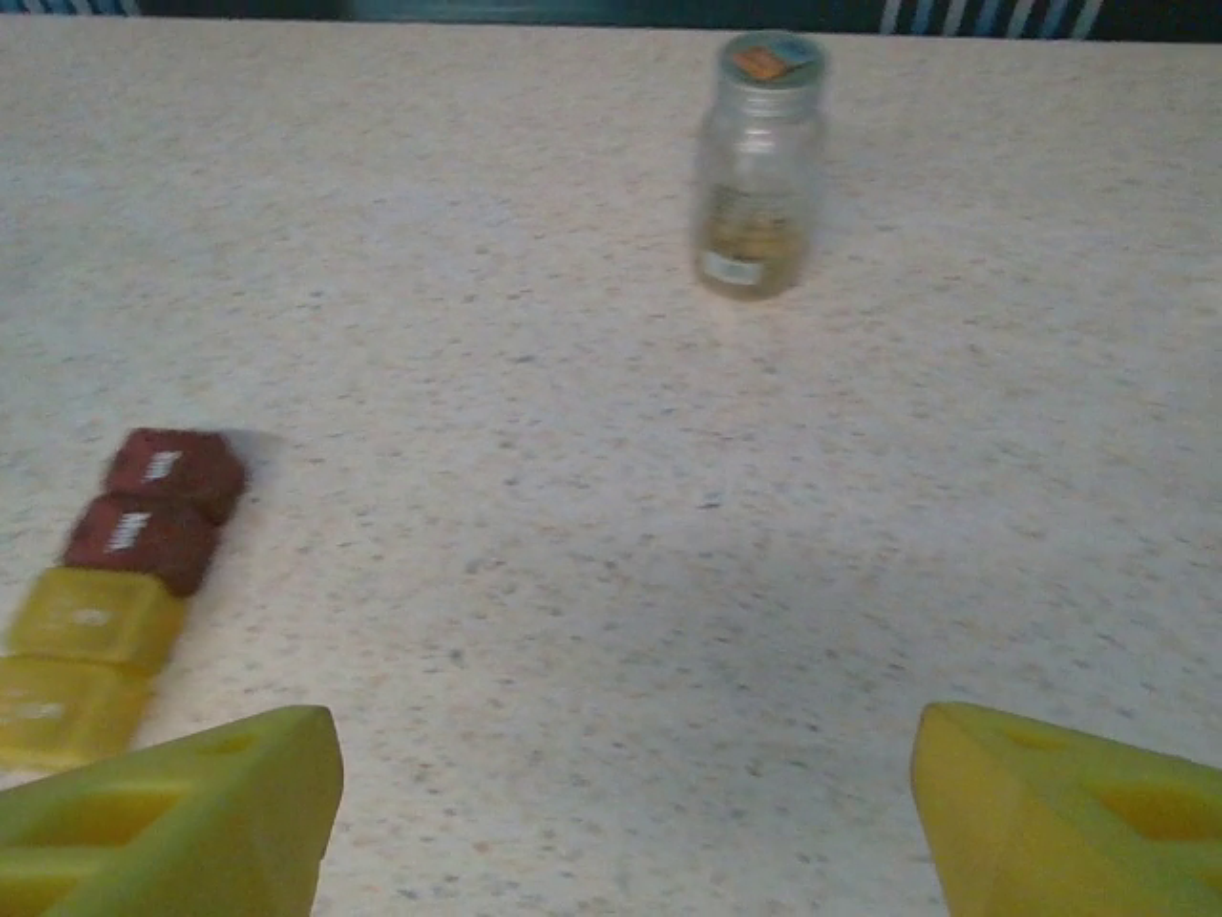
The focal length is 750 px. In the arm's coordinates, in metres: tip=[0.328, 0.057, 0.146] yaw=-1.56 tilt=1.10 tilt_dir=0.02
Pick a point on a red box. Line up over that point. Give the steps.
Red box: pixel (149, 503)
Going straight down, the gripper lands at: (639, 892)
Error right in the picture ≈ -0.165 m
Error up in the picture ≈ 0.115 m
Picture right, in the arm's axes = (cos(yaw), sin(yaw)) = (cos(-1.56), sin(-1.56)) = (0.011, -1.000)
Picture up, in the arm's axes = (-sin(yaw), cos(yaw)) = (1.000, 0.011)
Move = error right × picture right + error up × picture up = -0.165 × (0.011, -1.000) + 0.115 × (1.000, 0.011) = (0.113, 0.166) m
Target = tip + move = (0.328, 0.057) + (0.113, 0.166) = (0.441, 0.223) m
Length of the move = √(0.113² + 0.166²) = 0.201 m
Lined up before moving (within 0.02 m)? 0.201 ≥ 0.02, so no
